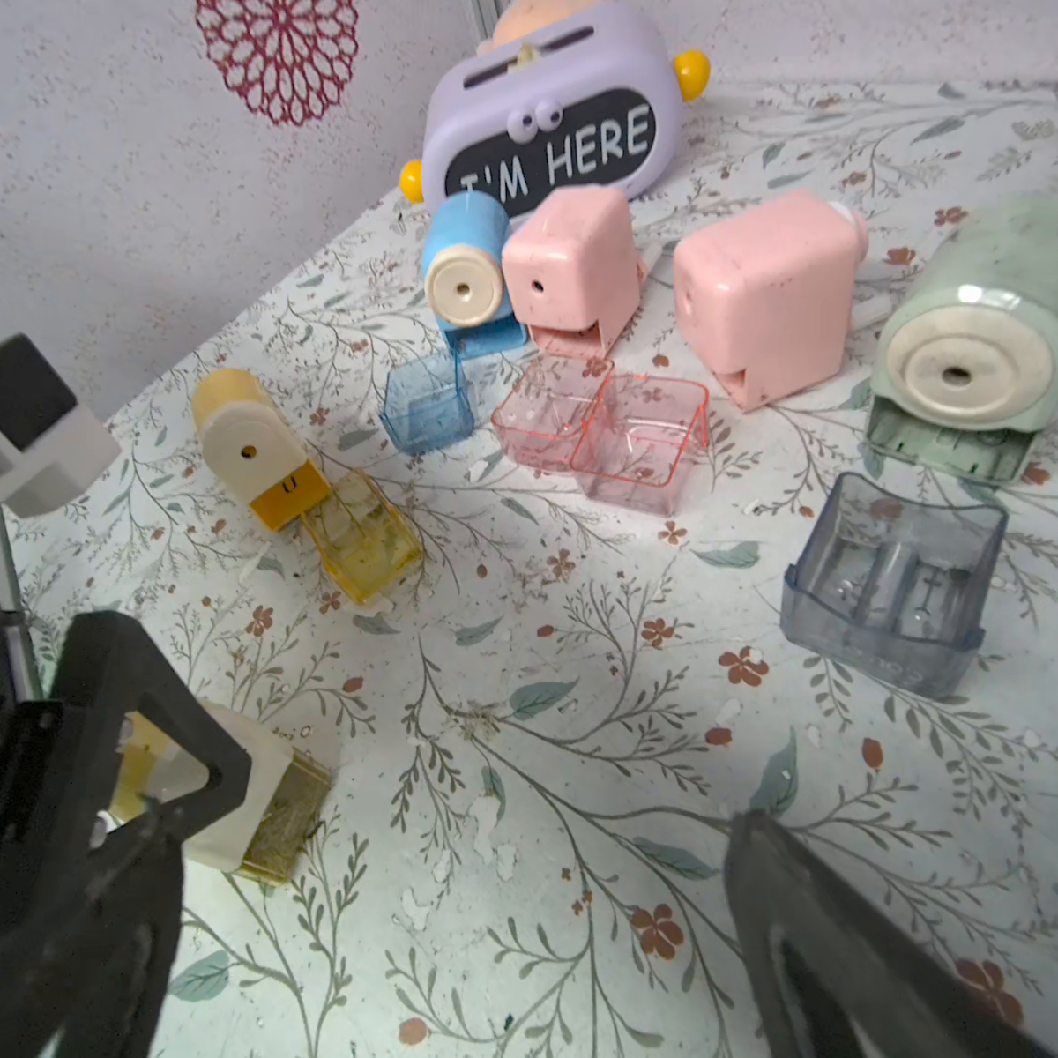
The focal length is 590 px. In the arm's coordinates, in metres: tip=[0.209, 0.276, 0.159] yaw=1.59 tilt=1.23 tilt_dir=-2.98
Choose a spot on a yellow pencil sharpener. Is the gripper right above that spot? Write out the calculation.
Yellow pencil sharpener: pixel (251, 446)
Spot straight below the gripper: (621, 982)
Error right in the image ~ -0.158 m
Error up in the image ~ 0.231 m
Image right, in the arm's axes = (cos(yaw), sin(yaw)) = (cos(1.59), sin(1.59)) = (-0.019, 1.000)
Image up, in the arm's axes = (-sin(yaw), cos(yaw)) = (-1.000, -0.019)
Move = error right * image right + error up * image up = -0.158 * (-0.019, 1.000) + 0.231 * (-1.000, -0.019) = (-0.228, -0.162) m
Goal = tip + move = (0.209, 0.276) + (-0.228, -0.162) = (-0.019, 0.114) m
Length of the move = sqrt((-0.228)**2 + (-0.162)**2) = 0.280 m
Lined up (within 0.02 m)? 0.280 >= 0.02, so no
